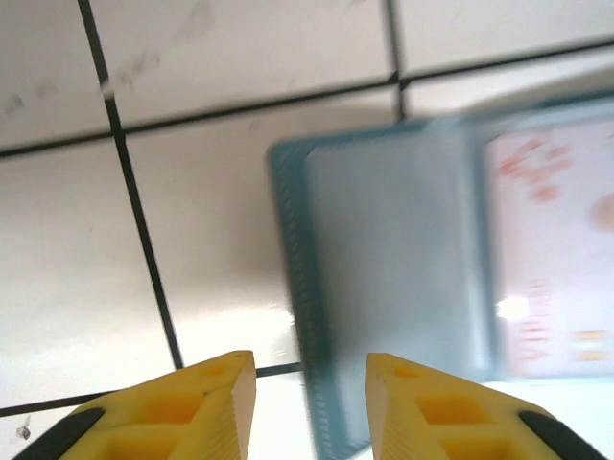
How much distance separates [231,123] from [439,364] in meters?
0.11

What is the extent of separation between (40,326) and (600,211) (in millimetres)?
211

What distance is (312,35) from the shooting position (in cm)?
12.7

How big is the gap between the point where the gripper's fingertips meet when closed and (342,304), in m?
0.04

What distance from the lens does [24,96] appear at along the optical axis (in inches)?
5.16

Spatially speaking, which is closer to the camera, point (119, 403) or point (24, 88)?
point (119, 403)

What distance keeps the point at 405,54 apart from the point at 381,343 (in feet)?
0.33

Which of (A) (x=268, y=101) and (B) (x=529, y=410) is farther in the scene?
(A) (x=268, y=101)

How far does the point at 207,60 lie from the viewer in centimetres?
12.9

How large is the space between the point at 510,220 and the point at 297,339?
0.09 metres

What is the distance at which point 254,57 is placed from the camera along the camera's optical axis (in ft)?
0.42

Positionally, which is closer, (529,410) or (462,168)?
(529,410)

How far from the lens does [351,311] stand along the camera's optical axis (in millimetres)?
133

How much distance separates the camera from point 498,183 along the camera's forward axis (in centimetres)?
12.6

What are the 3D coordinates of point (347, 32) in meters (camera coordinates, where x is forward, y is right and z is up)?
(0.127, 0.014, 0.067)

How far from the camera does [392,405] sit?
0.07 meters

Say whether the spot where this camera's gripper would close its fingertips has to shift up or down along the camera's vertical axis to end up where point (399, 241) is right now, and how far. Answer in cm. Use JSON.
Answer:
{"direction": "up", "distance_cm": 3.1}

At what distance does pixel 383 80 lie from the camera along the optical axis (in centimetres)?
13.0

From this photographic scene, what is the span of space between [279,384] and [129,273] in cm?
7.3

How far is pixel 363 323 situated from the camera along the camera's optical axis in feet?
0.44

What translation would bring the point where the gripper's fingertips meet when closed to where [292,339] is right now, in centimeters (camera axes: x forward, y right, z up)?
(5.5, -0.7, -0.8)

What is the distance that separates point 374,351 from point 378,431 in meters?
0.05

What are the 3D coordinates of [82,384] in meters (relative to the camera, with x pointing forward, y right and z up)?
(0.153, -0.091, -0.062)

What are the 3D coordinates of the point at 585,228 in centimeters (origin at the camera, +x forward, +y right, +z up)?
(12.9, 9.6, 0.1)

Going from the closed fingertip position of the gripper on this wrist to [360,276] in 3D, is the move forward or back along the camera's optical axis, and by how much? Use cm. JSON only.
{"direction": "forward", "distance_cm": 3.9}
